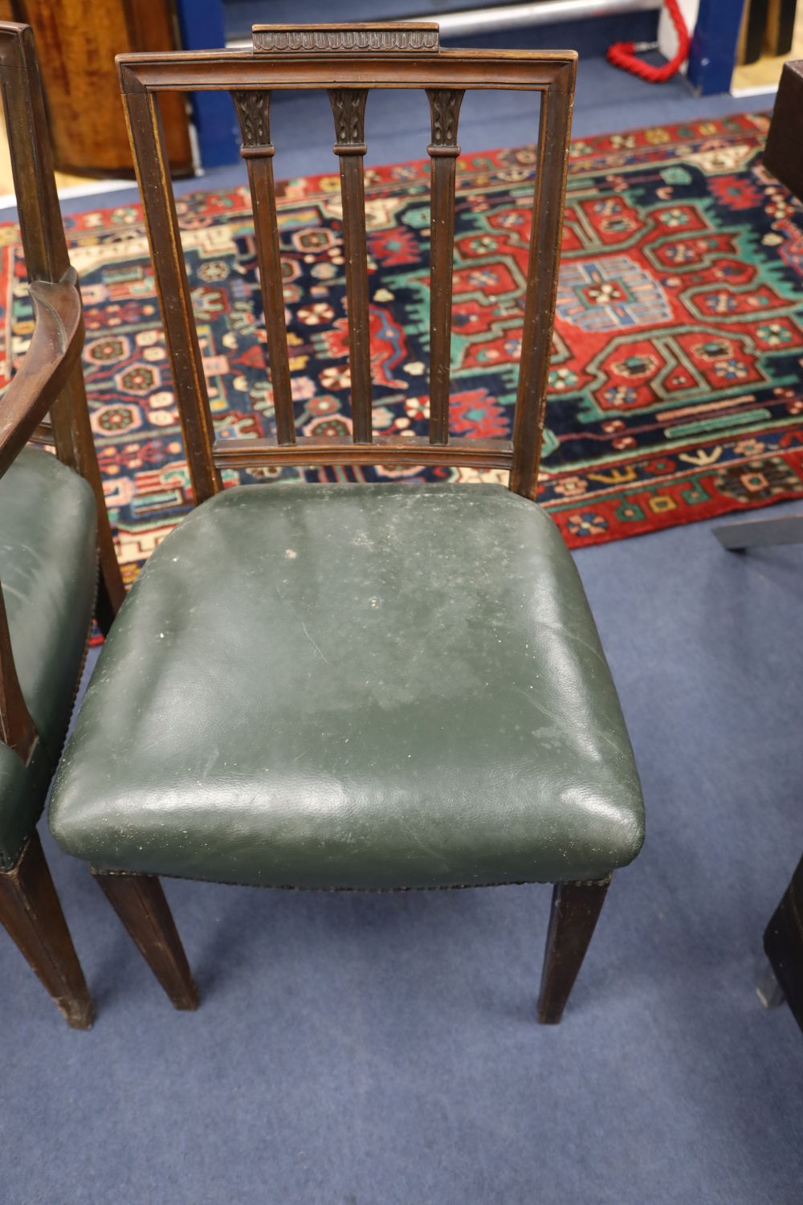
(1) how far away is the carved top rail ornament @ (346, 38) from the camera in this shot
(Unit: m)
Solution: Roughly 1.52 m from the viewpoint.
(2) Does the spot at pixel (189, 791) fall at a range of less than 0.9 m from the camera?
Solution: No.
(3) What is the depth value of the mahogany side chair @ (354, 588)? (Unit: m)
Solution: Its depth is about 1.60 m.
(4) What distance separates the vertical chair splat @ (267, 248) from the camera? (Unit: m)
Solution: I'd say 1.61 m.
(5) Give an estimate of the distance between the carved top rail ornament @ (346, 38) and the vertical chair splat @ (267, 248). (Unit: m)
Solution: About 0.21 m.
(6) For my depth test, please say which of the spot at pixel (31, 613) and the spot at pixel (778, 776) is the farther object.
Solution: That's the spot at pixel (778, 776).
(7) Say the depth of the spot at pixel (477, 518). (Unit: m)
Solution: Its depth is about 1.68 m.
